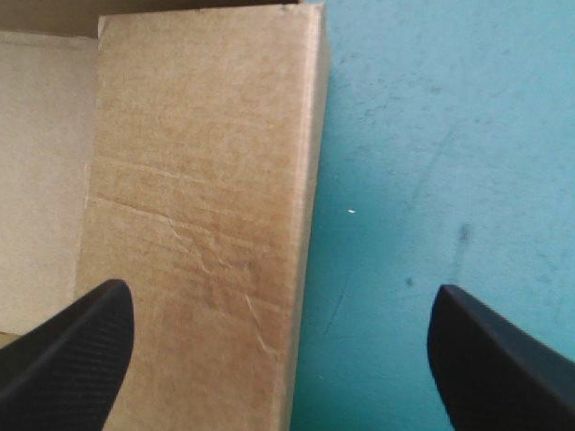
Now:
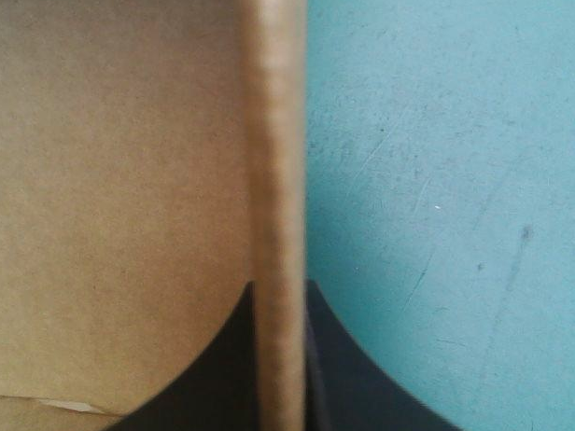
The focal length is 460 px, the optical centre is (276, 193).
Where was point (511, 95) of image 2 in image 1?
[434, 51]
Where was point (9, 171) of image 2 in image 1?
out of view
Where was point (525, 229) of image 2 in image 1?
[464, 228]
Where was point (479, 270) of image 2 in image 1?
[409, 286]
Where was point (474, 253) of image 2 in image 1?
[401, 265]
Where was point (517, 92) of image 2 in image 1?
[442, 46]
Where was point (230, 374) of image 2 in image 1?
on the gripper
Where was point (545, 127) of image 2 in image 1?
[481, 90]
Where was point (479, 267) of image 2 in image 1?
[408, 282]
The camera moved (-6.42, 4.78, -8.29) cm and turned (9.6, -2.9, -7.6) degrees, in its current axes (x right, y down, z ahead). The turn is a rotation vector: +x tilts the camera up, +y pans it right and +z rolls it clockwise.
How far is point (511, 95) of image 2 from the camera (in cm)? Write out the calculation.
Same point in image 1: (434, 51)
Lens distortion: small
Corrected for the turn = (434, 51) rotated by (-9.6, 2.9, 7.6) degrees = (467, 153)
Disparity in y = 153 - 95 = 58 px
Pixels from centre = 153 - 193 = -40 px
Depth = (focal length × move down - pixels from centre × move ahead) / disparity = (460 × 4.78 - (-40) × (-8.29)) / 58 = (2198.8 - 331.6) / 58 = 1867.2 / 58 = 32.2 cm
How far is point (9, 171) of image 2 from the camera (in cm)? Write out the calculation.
Same point in image 1: out of view, so can't triangulate
Depth by eye ≈ 18.6 cm
